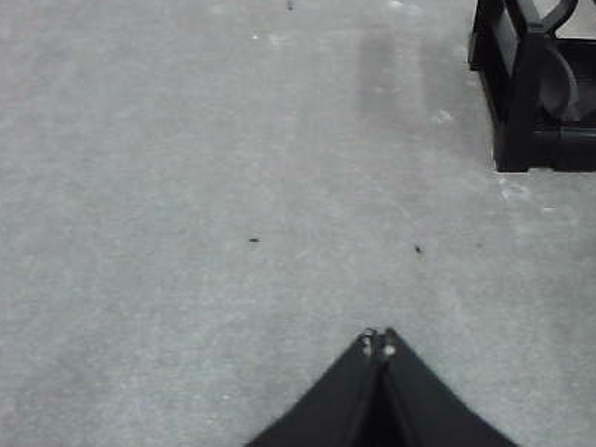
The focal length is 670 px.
Give the 3D distance separating pixel (496, 416) and pixel (98, 114). Use metres. -> 0.258
Between pixel (263, 301) and pixel (463, 168), how far is it in metres? -> 0.131
Pixel (496, 416) or pixel (463, 168), farther from camera? -> pixel (463, 168)
Pixel (328, 242) nearer to the lens than pixel (36, 161)? -> yes
